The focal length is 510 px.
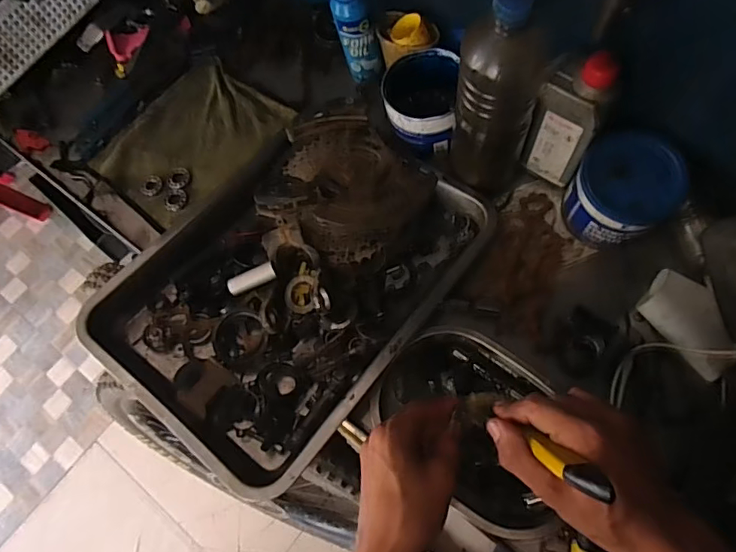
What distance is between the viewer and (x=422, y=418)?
437 millimetres

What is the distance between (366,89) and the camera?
68.2 cm

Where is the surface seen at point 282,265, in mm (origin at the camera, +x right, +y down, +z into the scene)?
(-96, -11, 581)

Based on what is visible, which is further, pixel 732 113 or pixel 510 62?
pixel 732 113

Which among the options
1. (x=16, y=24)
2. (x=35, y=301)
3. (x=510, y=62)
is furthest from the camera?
(x=35, y=301)

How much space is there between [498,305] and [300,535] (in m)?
0.98

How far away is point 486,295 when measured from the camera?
572 mm

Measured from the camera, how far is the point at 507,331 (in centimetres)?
56.4

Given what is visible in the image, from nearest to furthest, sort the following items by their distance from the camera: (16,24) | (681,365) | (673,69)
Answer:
(673,69) < (681,365) < (16,24)

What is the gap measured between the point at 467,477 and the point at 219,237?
37.9cm

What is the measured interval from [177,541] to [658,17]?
145.6 centimetres

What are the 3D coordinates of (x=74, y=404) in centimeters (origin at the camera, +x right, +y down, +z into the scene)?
(-82.6, 36.1, 147.3)

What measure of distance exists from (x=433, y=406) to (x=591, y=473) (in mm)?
152

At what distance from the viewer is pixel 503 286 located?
1.885ft

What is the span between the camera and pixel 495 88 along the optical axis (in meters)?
0.44

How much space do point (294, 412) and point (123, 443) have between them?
1103 mm

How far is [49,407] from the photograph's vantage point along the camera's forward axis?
1462 mm

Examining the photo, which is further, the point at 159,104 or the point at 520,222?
the point at 159,104

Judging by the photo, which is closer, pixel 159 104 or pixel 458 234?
pixel 458 234

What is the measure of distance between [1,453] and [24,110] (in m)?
1.11

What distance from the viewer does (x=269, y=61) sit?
0.72 metres

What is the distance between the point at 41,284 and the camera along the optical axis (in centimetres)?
161.9

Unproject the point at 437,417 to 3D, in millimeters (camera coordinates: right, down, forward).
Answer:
(61, 122, 446)
